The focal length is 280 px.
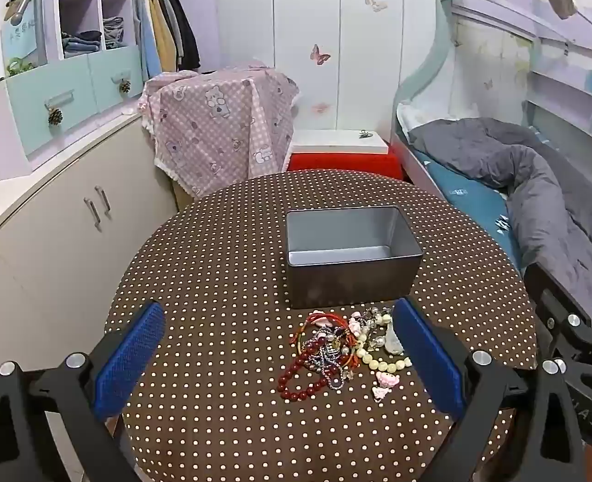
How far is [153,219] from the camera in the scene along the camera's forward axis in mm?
1107

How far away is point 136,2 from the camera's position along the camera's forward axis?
0.777m

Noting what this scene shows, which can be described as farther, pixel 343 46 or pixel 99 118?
pixel 343 46

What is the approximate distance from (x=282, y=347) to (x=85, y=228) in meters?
0.744

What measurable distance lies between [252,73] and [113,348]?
1242mm

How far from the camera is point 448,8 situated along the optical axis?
1116mm

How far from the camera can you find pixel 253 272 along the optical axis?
35.5 cm

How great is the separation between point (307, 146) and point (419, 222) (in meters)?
1.209

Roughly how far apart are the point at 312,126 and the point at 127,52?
3.957ft

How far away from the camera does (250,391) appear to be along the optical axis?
0.769 ft

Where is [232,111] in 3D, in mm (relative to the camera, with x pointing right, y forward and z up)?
(-242, 991, 493)

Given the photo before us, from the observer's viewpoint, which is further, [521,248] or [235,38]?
[235,38]

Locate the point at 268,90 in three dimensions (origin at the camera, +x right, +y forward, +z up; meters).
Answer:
(-0.118, 1.172, 0.687)

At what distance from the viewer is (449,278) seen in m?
0.335

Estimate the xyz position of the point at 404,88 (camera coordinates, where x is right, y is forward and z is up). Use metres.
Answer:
(0.701, 1.519, 0.946)

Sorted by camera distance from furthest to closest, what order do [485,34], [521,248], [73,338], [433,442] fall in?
1. [485,34]
2. [521,248]
3. [73,338]
4. [433,442]

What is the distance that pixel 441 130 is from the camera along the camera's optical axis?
1.357 metres

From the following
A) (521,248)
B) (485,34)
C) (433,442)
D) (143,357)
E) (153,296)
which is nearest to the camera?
(143,357)

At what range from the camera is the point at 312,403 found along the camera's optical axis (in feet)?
0.740

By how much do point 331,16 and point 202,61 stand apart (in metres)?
0.819

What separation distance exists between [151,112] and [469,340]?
121.2 centimetres

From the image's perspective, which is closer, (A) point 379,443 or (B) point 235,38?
(A) point 379,443

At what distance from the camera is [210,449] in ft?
0.611
